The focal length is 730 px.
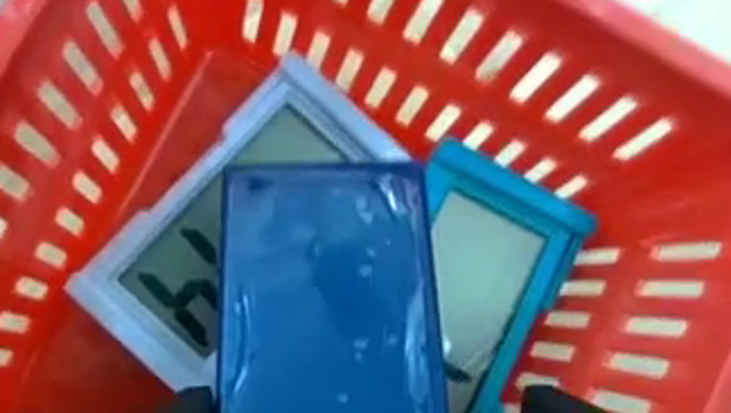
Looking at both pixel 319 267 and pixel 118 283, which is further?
pixel 118 283

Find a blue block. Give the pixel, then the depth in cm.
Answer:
(330, 357), 10.2 cm

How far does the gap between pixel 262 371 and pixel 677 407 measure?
6.0cm

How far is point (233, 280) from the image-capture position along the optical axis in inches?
4.15

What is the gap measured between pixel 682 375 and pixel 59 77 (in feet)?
0.341

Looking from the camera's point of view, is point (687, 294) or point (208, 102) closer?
point (687, 294)

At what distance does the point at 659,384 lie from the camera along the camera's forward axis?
11.2 centimetres

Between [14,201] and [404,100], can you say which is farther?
[404,100]

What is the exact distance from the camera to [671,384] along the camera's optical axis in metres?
0.111

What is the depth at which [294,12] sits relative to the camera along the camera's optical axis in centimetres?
13.9

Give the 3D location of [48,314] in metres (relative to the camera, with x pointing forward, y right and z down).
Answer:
(0.137, -0.062, 0.021)

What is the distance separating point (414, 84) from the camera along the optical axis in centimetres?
14.1

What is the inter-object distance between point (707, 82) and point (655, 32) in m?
0.010

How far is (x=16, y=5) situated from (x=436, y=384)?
0.255 ft

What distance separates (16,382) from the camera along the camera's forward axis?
135 mm

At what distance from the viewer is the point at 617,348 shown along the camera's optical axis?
12.4cm

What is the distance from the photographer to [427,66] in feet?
0.443

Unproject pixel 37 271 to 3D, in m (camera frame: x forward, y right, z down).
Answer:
(0.128, -0.060, 0.012)
